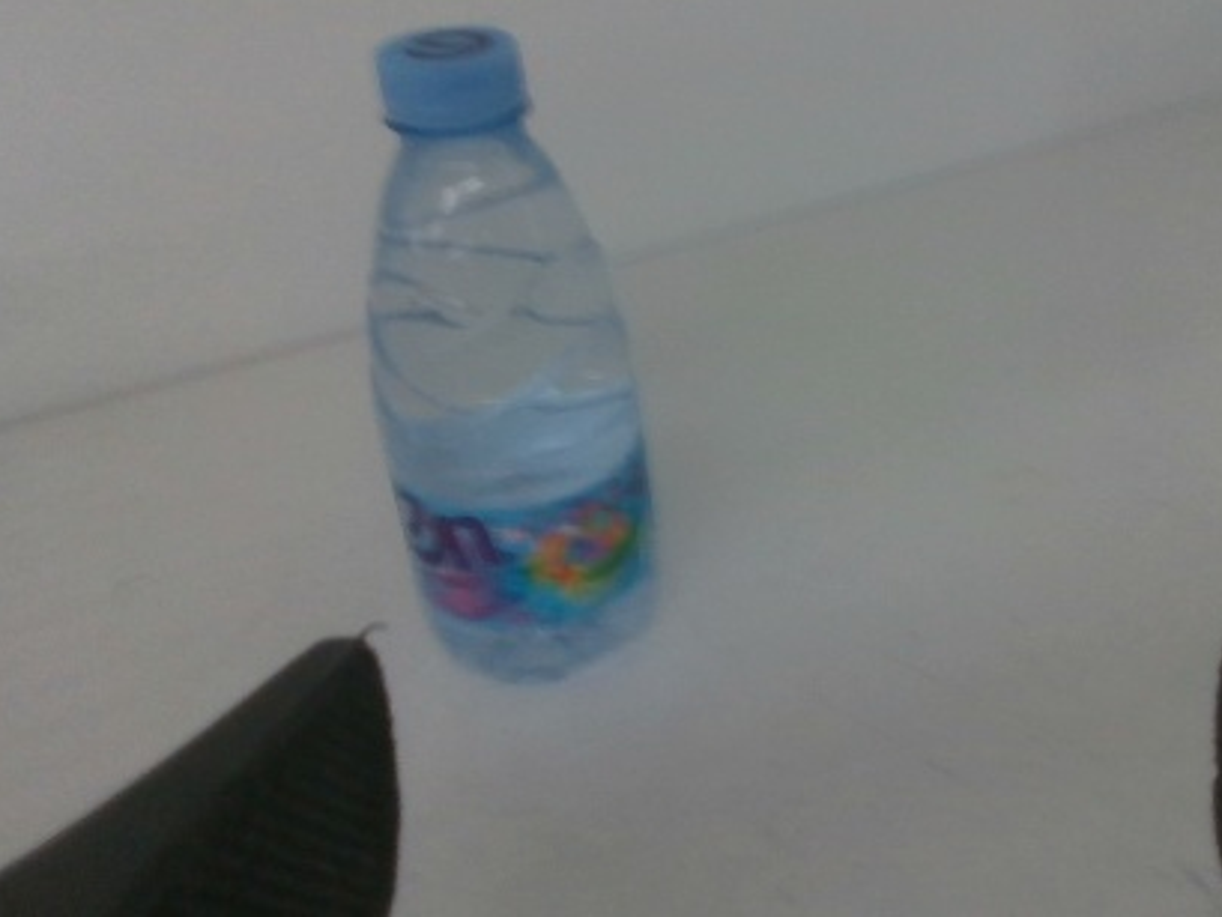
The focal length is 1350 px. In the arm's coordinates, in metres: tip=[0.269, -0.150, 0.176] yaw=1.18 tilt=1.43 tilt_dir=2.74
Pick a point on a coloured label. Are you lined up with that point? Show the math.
Coloured label: pixel (536, 554)
Spot straight below the gripper: below the picture
Error right in the picture ≈ -0.058 m
Error up in the picture ≈ 0.180 m
Picture right, in the arm's axes = (cos(yaw), sin(yaw)) = (cos(1.18), sin(1.18)) = (0.381, 0.925)
Picture up, in the arm's axes = (-sin(yaw), cos(yaw)) = (-0.925, 0.381)
Move = error right × picture right + error up × picture up = -0.058 × (0.381, 0.925) + 0.180 × (-0.925, 0.381) = (-0.189, 0.015) m
New position = tip + move = (0.269, -0.150) + (-0.189, 0.015) = (0.080, -0.135) m
Distance to move = √((-0.189)² + 0.015²) = 0.190 m
Lined up (within 0.02 m)? 0.190 ≥ 0.02, so no
